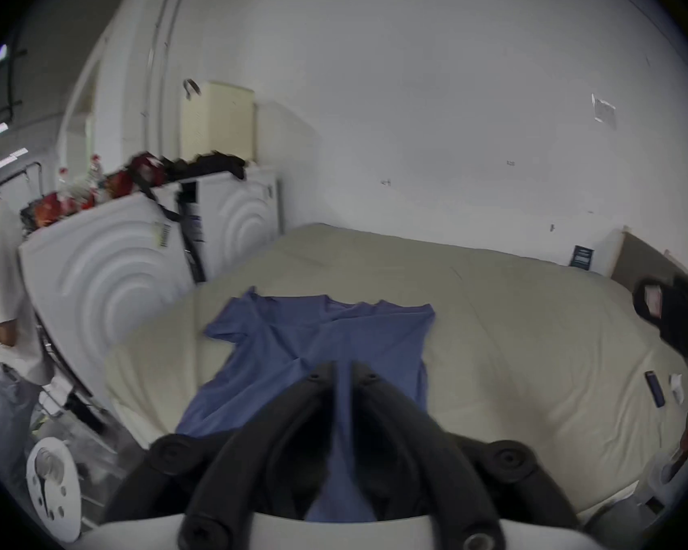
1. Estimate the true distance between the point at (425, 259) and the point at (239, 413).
82 cm.
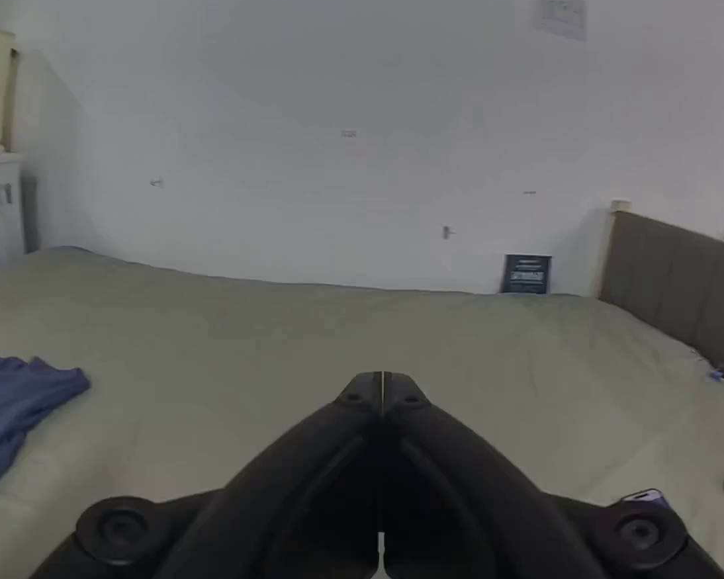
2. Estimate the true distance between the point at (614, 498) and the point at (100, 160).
164 cm.
